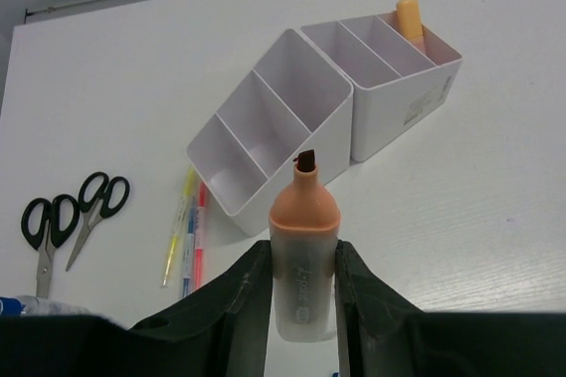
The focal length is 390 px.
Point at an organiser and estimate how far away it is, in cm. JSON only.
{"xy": [338, 87], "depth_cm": 33.0}
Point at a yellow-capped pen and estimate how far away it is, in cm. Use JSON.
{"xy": [179, 221], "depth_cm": 42.5}
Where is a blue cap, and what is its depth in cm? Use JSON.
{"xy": [9, 305], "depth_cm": 30.3}
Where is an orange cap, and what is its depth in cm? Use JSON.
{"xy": [305, 208], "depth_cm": 12.2}
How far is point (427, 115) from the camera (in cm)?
45.6
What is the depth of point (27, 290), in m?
0.408
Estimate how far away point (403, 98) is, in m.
0.373
